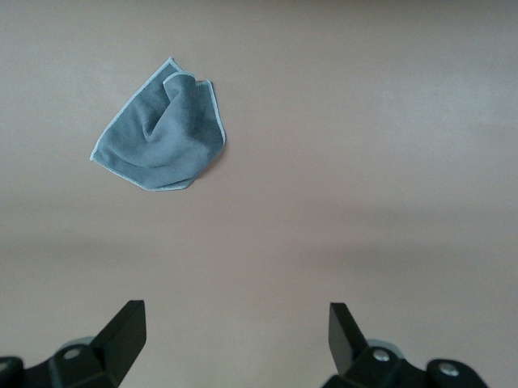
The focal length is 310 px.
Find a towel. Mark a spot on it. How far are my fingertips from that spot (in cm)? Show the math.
Where the fingertips would meet: at (240, 309), depth ≈ 16.4 cm
Towel: at (159, 130), depth ≈ 53.2 cm
Ahead = object depth - fingertip depth = 53.2 - 16.4 = 36.8 cm
Right of the fingertips ≈ -16.2 cm
Down from the fingertips ≈ -17.0 cm
Straight-line distance = √(ahead² + right² + down²) = √(36.8² + (-16.2)² + (-17.0)²) = 43.7 cm
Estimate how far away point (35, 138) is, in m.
0.559
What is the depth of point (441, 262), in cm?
59.7
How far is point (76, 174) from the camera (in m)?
0.570
